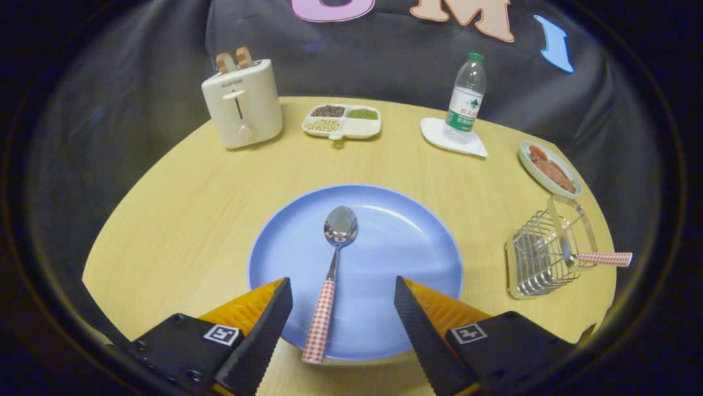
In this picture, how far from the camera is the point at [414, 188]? roughly 31.0 cm
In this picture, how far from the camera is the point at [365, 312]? roughly 17.4 cm
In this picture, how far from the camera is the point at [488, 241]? roughly 24.2 cm
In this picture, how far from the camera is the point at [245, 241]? roughly 23.8 cm
